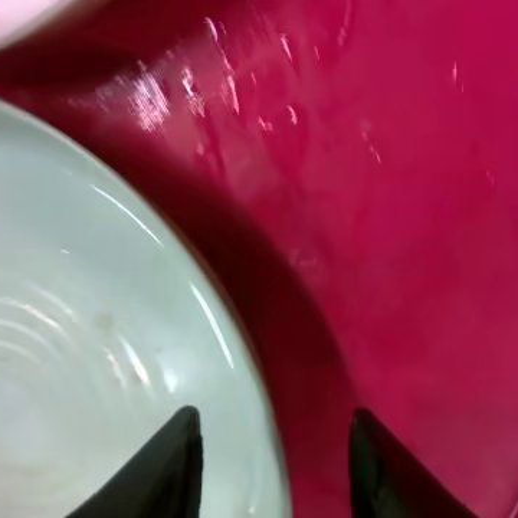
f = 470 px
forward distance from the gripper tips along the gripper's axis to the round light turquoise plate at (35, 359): 42 mm
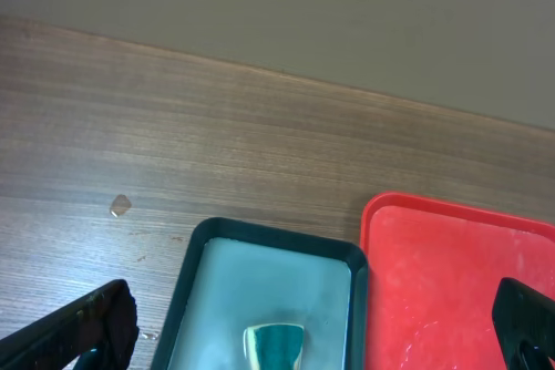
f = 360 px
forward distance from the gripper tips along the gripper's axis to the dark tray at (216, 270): 229 mm
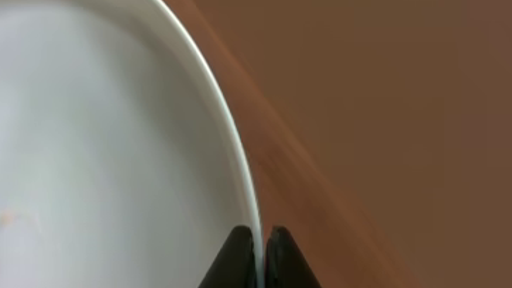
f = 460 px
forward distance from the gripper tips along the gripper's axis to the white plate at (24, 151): 48 mm
